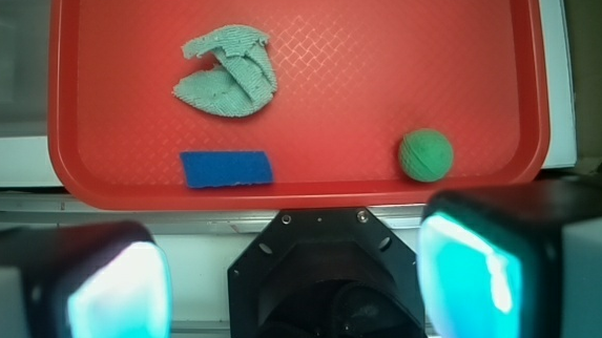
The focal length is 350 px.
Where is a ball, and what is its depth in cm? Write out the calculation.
Location: (427, 155)
Opposite edges: (398, 155), (453, 155)
Size in pixels = 453 - 398 = 55 px
Actual size ≈ 4.6 cm
Depth = focal length * actual size / size in pixels = 350 * 4.6 / 55 = 29.3 cm
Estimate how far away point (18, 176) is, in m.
0.320
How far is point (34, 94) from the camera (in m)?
0.324
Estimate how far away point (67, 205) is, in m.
0.317
